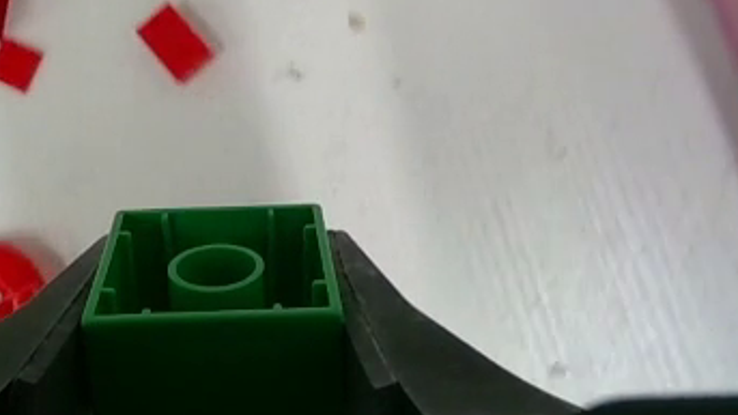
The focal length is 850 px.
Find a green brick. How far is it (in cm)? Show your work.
Location: (214, 321)
Edges: (82, 332), (342, 324)
Size in the image = sqrt((342 - 82)^2 + (332 - 324)^2) = 260 px
Real size ≈ 3.2 cm
Distance from the camera = focal length * real size / size in the image = 850 * 3.2 / 260 = 10.5 cm
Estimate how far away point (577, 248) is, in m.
0.271
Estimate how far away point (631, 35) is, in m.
0.274
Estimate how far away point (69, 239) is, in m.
0.298
